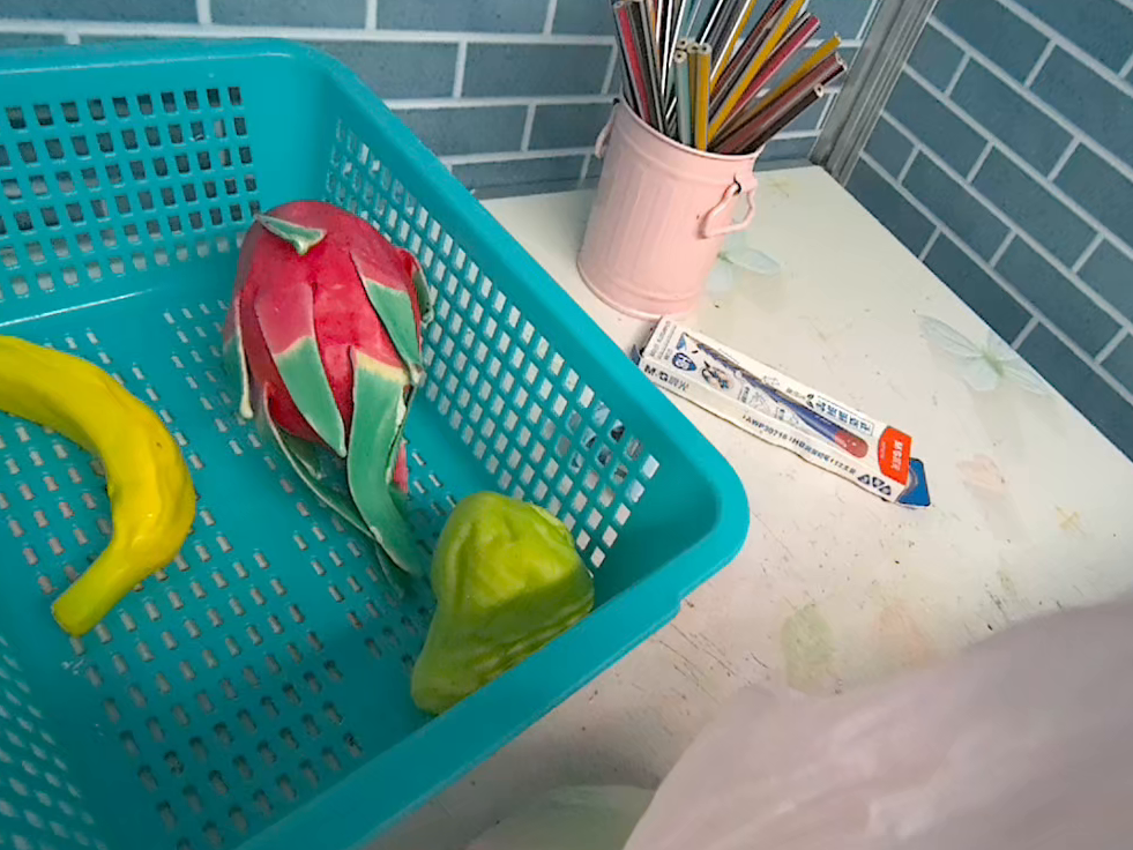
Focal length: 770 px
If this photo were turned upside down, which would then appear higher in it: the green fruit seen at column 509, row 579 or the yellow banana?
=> The green fruit
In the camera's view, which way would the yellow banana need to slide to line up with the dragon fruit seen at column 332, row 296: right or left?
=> Right
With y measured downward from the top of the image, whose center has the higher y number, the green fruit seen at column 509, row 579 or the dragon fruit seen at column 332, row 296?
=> The green fruit
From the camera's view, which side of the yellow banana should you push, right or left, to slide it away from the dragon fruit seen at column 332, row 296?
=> Right
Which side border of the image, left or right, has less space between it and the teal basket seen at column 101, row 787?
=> Left
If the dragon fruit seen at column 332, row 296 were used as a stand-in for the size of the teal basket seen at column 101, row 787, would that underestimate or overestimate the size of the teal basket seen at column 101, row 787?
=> Underestimate
